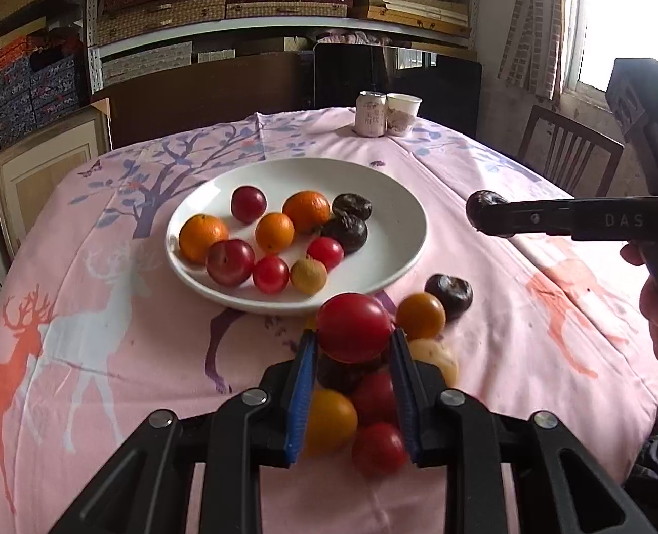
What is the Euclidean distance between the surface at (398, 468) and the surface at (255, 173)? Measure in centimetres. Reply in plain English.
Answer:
The real-world distance between the surface at (398, 468) and the surface at (255, 173) is approximately 35.5 cm.
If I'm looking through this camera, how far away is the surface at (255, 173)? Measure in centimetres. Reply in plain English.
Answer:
The camera depth at the surface at (255, 173) is 37.9 cm.
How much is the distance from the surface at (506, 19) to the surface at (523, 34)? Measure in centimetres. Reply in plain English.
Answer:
The straight-line distance between the surface at (506, 19) and the surface at (523, 34) is 17.5 cm.
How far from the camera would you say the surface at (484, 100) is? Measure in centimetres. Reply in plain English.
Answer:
Looking through the camera, the surface at (484, 100) is about 145.8 cm away.
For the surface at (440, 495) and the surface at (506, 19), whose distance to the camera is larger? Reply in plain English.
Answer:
Comparing the surface at (506, 19) and the surface at (440, 495), the more distant object is the surface at (506, 19).
